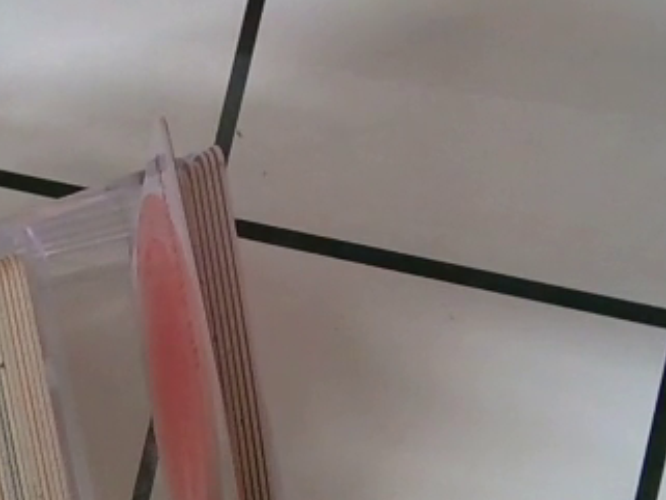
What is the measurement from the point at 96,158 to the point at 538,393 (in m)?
0.109

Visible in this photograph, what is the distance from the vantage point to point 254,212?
0.180 metres

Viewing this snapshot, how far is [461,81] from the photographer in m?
0.179

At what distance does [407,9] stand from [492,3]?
1.8 cm

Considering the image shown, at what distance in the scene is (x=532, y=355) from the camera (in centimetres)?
17.2

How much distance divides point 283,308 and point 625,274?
0.228ft

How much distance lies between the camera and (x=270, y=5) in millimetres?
184

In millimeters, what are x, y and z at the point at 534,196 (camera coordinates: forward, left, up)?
(175, -41, 11)

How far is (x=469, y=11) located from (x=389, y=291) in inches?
2.43

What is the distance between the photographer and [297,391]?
0.175 metres

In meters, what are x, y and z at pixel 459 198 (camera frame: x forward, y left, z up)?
(0.176, -0.026, 0.011)

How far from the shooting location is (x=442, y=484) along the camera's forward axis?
0.560 feet

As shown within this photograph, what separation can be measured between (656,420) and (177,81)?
12.3 cm

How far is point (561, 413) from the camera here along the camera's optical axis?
17.0 cm

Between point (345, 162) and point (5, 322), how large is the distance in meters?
0.084

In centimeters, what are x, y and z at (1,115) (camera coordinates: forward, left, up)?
(18.7, 7.8, 3.2)

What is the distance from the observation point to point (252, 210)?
18.0cm

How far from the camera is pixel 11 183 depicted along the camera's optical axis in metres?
0.185
